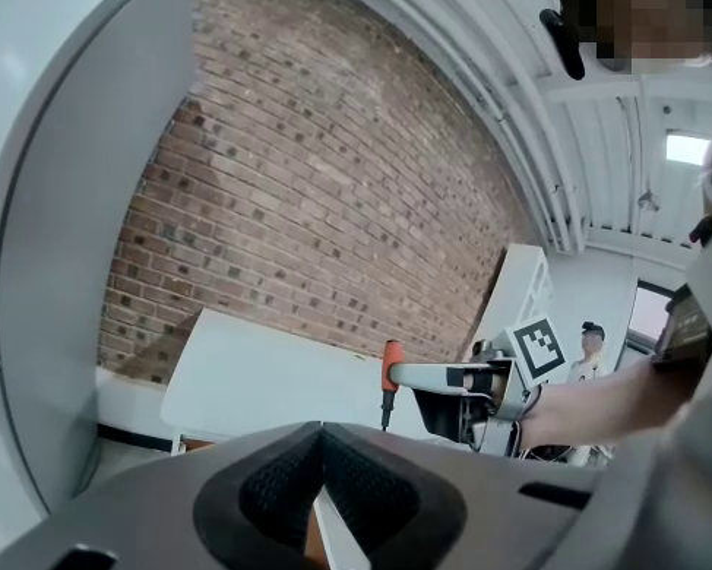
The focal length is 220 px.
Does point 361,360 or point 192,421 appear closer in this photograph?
point 192,421

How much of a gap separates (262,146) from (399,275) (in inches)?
34.46

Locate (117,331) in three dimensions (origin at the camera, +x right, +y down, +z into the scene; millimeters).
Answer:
(-891, 147, 533)

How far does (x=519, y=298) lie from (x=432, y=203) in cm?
96.1

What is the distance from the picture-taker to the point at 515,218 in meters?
1.79

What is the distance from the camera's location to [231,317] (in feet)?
2.51

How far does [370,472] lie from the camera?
62 mm

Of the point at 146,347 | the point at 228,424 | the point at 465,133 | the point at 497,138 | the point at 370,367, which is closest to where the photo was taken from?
the point at 228,424

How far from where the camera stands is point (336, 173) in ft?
2.98

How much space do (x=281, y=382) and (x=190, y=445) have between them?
25.8cm

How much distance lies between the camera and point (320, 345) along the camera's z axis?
97.6 centimetres

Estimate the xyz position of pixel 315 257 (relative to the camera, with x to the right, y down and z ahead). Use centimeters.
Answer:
(-17.1, -11.7, 92.5)

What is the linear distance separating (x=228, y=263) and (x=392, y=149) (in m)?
0.93

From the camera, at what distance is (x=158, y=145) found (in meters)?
0.53

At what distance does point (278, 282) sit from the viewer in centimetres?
86.1

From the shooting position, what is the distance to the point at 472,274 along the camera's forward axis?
1.55 m

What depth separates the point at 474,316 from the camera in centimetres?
168.2

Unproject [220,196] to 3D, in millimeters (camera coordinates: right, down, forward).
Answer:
(-477, -336, 688)

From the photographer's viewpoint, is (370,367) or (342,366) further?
(370,367)

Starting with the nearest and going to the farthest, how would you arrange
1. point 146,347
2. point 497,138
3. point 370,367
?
1. point 146,347
2. point 370,367
3. point 497,138

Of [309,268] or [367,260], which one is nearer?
[309,268]

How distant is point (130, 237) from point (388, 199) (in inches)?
43.07

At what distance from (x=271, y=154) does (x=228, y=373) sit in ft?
2.58
